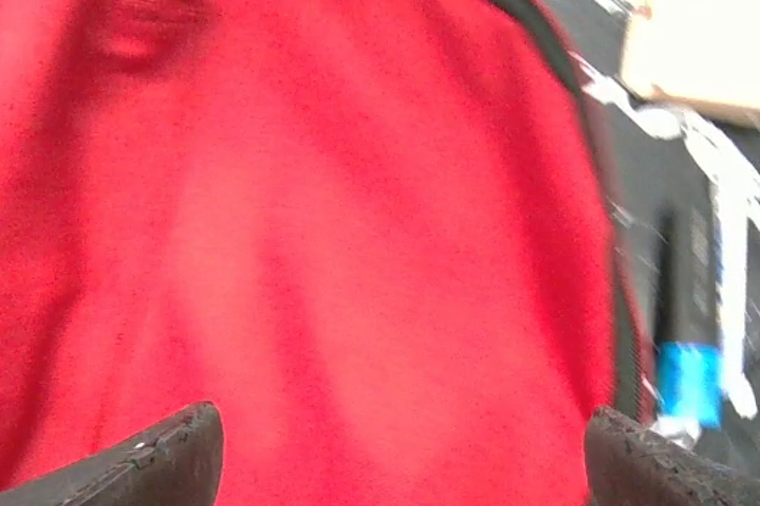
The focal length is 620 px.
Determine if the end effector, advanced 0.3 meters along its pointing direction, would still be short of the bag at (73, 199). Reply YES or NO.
NO.

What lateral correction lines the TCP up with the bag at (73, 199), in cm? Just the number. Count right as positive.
-13.1

